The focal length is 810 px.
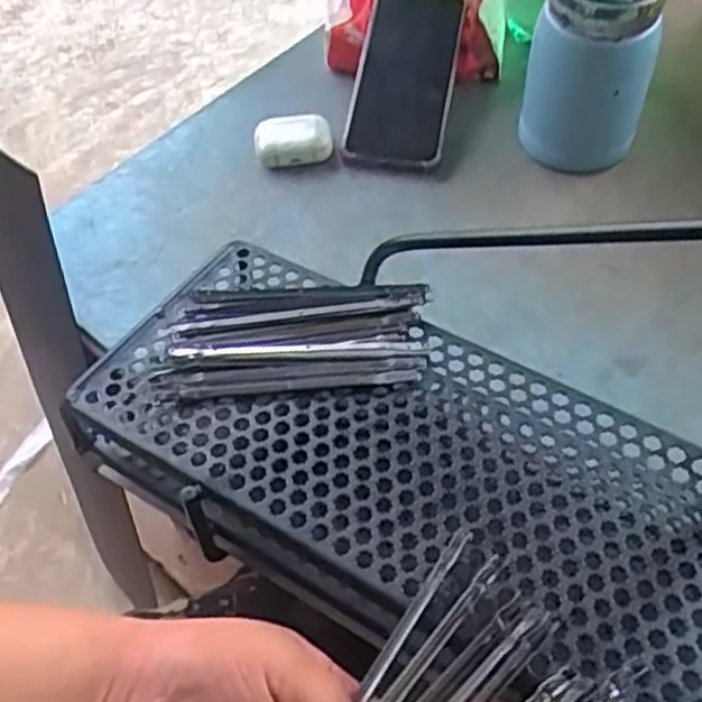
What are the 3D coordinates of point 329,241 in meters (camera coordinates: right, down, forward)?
(-0.016, -0.081, 0.604)

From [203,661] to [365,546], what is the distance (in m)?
0.088

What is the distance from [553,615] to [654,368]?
233 mm

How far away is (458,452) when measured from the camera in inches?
15.26

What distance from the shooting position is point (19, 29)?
1499 millimetres

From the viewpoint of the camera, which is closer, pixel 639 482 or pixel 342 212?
pixel 639 482

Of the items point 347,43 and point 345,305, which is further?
point 347,43

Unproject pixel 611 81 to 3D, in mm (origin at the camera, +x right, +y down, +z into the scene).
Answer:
(179, -185, 561)

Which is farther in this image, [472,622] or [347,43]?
[347,43]

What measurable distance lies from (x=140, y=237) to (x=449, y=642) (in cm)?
38.8

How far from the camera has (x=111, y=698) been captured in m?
0.300

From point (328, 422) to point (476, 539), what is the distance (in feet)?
0.302

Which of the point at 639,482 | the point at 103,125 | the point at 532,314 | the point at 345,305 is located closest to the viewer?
the point at 639,482

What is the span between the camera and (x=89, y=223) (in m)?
0.606

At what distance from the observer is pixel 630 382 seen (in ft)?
1.670

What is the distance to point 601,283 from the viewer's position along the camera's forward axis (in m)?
0.559

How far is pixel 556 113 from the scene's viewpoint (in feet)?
1.939

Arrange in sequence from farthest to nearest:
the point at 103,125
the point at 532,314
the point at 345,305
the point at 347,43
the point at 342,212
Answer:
the point at 103,125 > the point at 347,43 > the point at 342,212 > the point at 532,314 > the point at 345,305

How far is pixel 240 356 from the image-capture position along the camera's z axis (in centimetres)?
42.1

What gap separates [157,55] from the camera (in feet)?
4.941

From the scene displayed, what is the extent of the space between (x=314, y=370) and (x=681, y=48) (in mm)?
504

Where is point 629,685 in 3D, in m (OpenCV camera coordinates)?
(0.109, 0.131, 0.315)

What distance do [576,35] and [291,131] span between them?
223 millimetres
